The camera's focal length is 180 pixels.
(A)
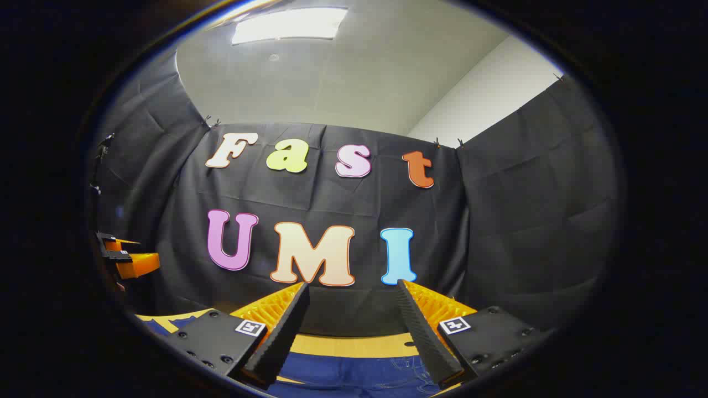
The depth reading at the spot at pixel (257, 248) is 26.2 inches.
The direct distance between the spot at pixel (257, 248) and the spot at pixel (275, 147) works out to 24.4 inches.
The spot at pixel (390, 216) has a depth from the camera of 32.4 inches.
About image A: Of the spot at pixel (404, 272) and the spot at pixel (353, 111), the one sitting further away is the spot at pixel (353, 111).
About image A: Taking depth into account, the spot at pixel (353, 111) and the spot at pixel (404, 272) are 85.9 inches apart.
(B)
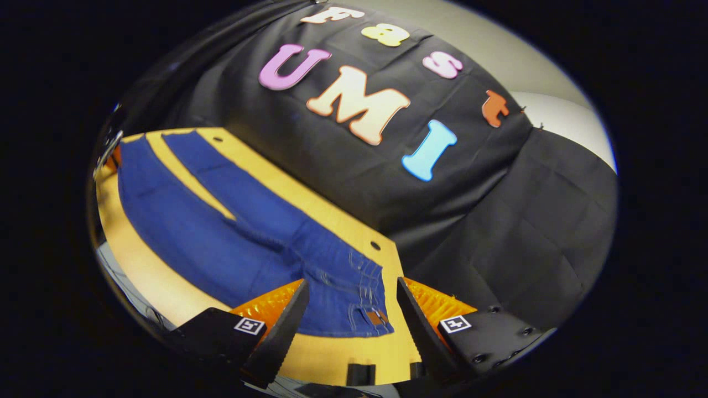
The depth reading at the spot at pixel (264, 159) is 28.6 inches.
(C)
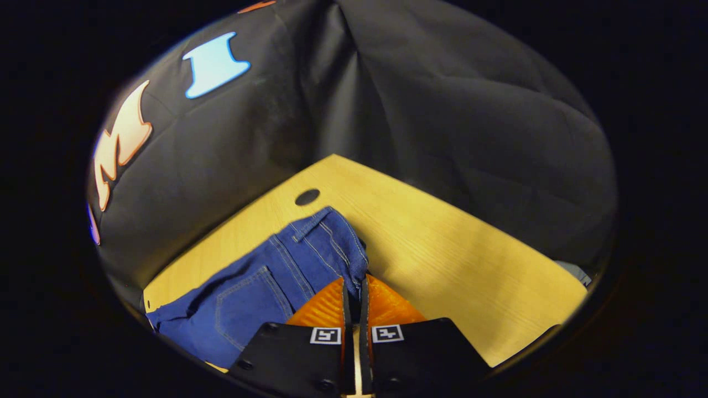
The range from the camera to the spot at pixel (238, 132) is 11.5 inches.
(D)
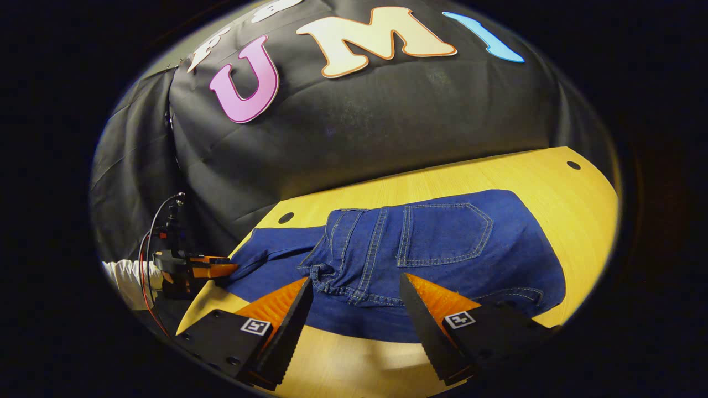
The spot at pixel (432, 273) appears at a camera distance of 7.1 inches.
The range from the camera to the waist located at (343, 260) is 9.5 inches.
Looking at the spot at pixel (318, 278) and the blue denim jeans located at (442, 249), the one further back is the spot at pixel (318, 278).
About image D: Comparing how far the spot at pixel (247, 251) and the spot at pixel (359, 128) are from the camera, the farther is the spot at pixel (359, 128).
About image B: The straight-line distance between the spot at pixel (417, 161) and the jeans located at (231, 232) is 28.6 inches.
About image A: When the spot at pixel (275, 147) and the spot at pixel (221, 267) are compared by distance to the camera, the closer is the spot at pixel (221, 267).
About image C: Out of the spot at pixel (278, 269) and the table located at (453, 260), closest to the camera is the table located at (453, 260).
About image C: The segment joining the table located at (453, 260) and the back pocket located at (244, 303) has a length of 9.8 inches.
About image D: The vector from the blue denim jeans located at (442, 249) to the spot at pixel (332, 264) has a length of 6.4 inches.
